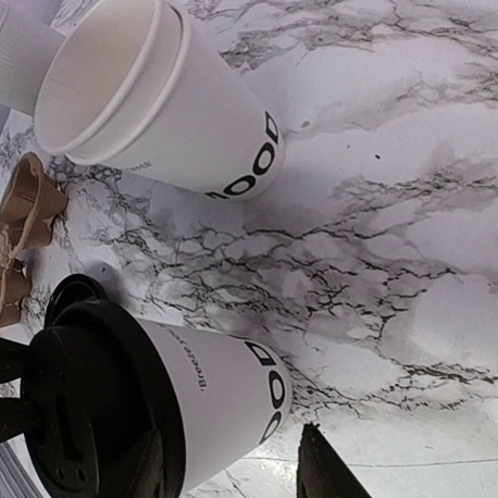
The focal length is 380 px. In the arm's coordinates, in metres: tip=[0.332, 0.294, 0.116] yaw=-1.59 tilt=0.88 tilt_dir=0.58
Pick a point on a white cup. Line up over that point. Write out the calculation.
White cup: pixel (167, 114)
Where the gripper would land: (345, 396)
Error right in the image: about -0.027 m
Error up in the image: about 0.115 m
Image right, in the arm's axes = (cos(yaw), sin(yaw)) = (cos(-1.59), sin(-1.59)) = (-0.019, -1.000)
Image up, in the arm's axes = (-sin(yaw), cos(yaw)) = (1.000, -0.019)
Move = error right * image right + error up * image up = -0.027 * (-0.019, -1.000) + 0.115 * (1.000, -0.019) = (0.116, 0.025) m
Target = tip + move = (0.332, 0.294) + (0.116, 0.025) = (0.448, 0.319) m
Distance to move = sqrt(0.116^2 + 0.025^2) = 0.119 m
Already lined up (within 0.02 m)? 0.119 >= 0.02, so no
